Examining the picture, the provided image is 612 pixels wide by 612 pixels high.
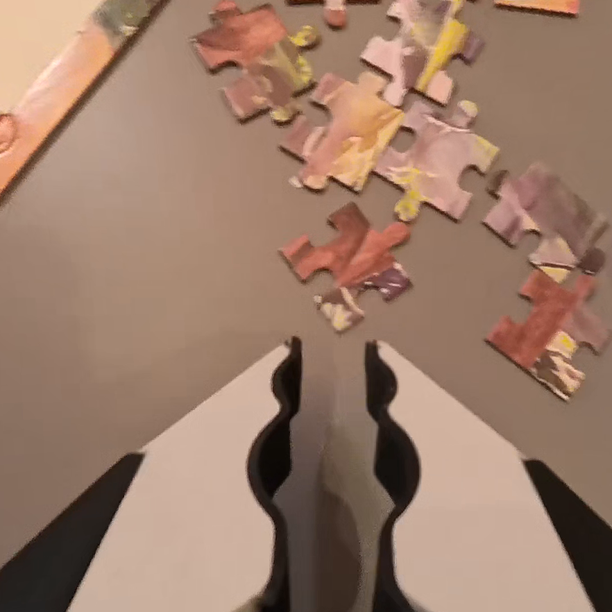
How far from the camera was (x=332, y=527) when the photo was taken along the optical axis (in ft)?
0.534

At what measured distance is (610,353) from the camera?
183 millimetres

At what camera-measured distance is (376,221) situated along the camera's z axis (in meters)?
0.194

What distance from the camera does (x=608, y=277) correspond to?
191 millimetres

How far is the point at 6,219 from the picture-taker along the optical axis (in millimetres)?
188

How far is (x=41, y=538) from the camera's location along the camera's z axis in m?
0.076

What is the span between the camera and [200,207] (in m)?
0.193
